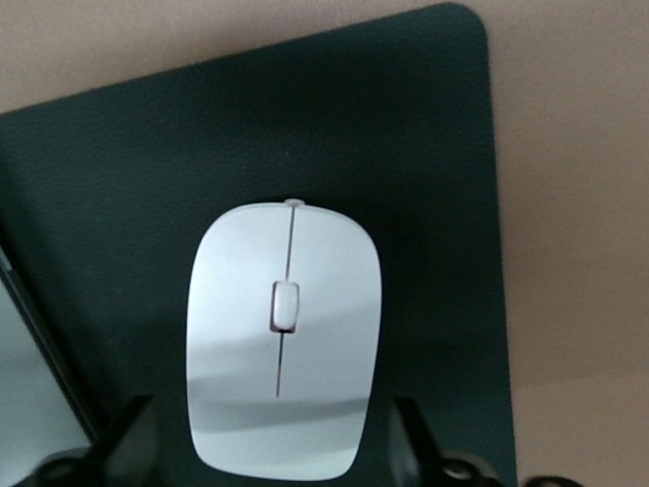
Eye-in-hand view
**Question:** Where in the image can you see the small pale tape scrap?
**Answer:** No small pale tape scrap in view.

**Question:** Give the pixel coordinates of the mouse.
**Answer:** (281, 339)

